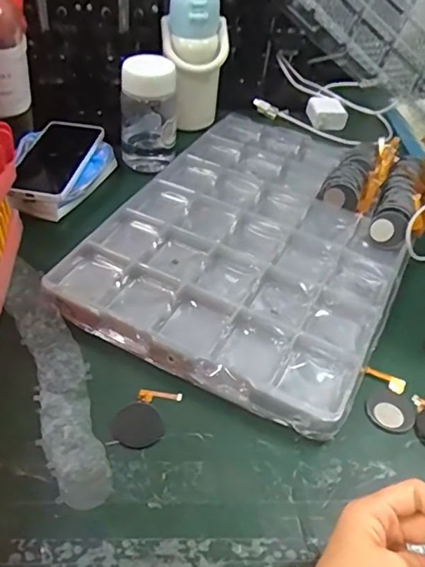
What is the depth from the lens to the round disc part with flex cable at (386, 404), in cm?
45.1
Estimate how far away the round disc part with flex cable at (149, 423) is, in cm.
42.7
